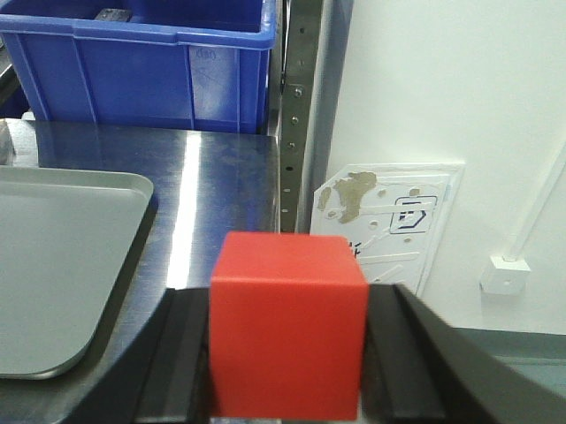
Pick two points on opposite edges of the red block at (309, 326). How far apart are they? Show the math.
Actual size ≈ 3.3 cm
Edges: (209, 323), (365, 329)
Size in pixels = √((365 − 209)² + (329 − 323)²) = 156 px
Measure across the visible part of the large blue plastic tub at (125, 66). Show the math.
Actual size ≈ 31.2 cm
Edges: (14, 66), (267, 66)
Size in pixels = 267 − 14 = 253 px
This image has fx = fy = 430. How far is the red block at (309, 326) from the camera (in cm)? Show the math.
Distance from the camera = focal length × actual size / size in pixels = 430 × 3.3 / 156 = 9.1 cm
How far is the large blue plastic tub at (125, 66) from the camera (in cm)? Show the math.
Distance from the camera = focal length × actual size / size in pixels = 430 × 31.2 / 253 = 53.0 cm
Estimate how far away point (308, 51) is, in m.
0.66
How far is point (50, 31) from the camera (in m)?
0.50
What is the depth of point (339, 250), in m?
0.11
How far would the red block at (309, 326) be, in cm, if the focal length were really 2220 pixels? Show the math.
Distance from the camera = focal length × actual size / size in pixels = 2220 × 3.3 / 156 = 47.0 cm
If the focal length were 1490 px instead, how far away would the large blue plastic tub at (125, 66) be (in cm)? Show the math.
Distance from the camera = focal length × actual size / size in pixels = 1490 × 31.2 / 253 = 183.7 cm
